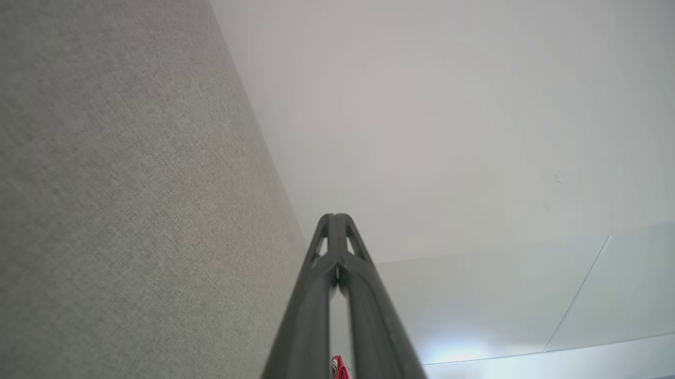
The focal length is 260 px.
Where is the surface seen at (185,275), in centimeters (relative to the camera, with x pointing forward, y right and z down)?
(19.2, -11.3, 7.1)

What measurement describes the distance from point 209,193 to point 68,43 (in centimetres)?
13.8

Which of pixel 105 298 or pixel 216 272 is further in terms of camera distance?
pixel 216 272

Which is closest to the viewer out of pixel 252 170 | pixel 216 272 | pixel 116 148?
pixel 116 148

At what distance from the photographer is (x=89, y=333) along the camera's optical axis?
130 mm

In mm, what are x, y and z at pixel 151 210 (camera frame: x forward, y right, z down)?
(174, -126, 20)

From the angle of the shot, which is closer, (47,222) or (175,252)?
(47,222)

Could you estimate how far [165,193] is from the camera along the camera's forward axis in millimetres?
188

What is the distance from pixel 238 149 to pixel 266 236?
0.391ft

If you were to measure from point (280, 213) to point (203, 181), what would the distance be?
189 mm

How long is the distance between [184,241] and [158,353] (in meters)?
0.075

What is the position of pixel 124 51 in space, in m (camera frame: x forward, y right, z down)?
(0.175, -0.147, -0.091)

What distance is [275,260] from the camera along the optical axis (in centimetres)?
35.2

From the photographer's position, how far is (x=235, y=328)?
0.797 feet

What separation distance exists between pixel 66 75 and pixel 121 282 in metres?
0.122

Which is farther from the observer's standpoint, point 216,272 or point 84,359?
point 216,272

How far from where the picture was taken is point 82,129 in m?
0.140

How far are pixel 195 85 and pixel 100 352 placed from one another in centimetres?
22.1

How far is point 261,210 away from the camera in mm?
339

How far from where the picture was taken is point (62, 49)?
13.5cm

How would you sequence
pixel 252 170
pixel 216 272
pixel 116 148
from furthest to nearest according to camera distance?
pixel 252 170 → pixel 216 272 → pixel 116 148

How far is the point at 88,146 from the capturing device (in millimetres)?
141

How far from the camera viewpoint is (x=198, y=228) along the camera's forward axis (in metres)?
0.213
